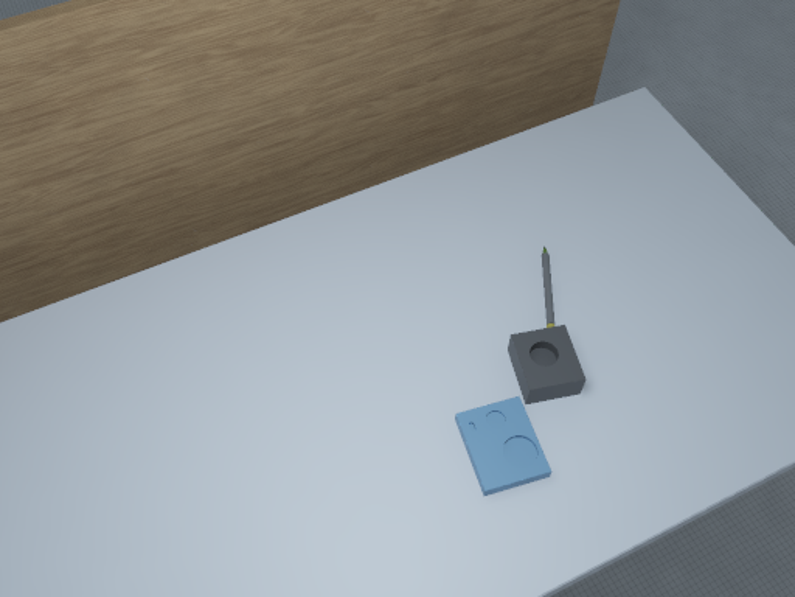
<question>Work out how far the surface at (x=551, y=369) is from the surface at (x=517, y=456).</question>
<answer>119 mm</answer>
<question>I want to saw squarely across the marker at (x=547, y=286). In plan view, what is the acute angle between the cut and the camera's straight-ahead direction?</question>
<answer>88°</answer>
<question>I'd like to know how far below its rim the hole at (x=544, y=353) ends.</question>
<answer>16 mm</answer>
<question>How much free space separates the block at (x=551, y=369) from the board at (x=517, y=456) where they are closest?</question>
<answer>8 mm</answer>
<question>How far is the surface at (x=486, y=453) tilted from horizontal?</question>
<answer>0°</answer>
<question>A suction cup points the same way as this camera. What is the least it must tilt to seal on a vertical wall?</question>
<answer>56°</answer>
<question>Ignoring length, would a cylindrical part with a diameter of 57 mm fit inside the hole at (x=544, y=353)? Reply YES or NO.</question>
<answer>NO</answer>
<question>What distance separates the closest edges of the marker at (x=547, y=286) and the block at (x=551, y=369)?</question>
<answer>7 mm</answer>
